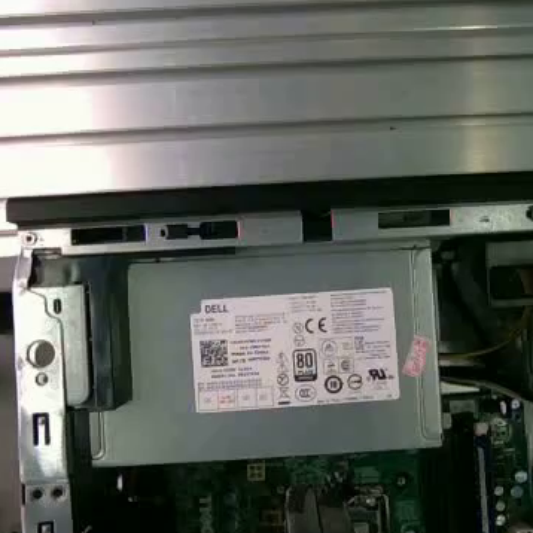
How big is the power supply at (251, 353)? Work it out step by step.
True size: about 11.6 cm
Endpoints: (129, 361), (434, 343)
Size in pixels = sqrt((434 - 129)^2 + (361 - 343)^2) = 306 px
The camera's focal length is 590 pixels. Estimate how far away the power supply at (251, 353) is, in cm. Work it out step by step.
Distance = focal length * true size / size in pixels = 590 * 11.6 / 306 = 22.4 cm
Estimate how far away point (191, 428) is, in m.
0.22
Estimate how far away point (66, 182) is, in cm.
38.1
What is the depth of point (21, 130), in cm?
38.2
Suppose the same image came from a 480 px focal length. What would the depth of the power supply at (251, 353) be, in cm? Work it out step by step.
Distance = focal length * true size / size in pixels = 480 * 11.6 / 306 = 18.2 cm
